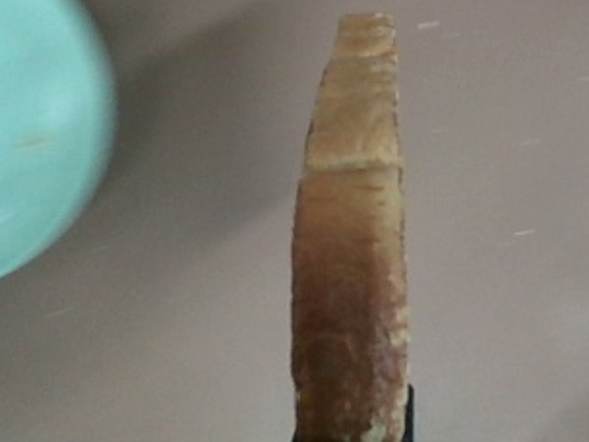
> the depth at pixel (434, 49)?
18.0 inches
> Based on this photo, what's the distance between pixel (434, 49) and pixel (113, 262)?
9.1 inches
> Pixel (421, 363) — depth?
22.7 inches
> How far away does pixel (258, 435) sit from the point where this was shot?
21.9 inches
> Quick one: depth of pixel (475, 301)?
22.3 inches
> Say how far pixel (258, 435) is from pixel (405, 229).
7.1 inches
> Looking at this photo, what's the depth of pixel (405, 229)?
20.3 inches
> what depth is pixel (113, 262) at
18.1 inches
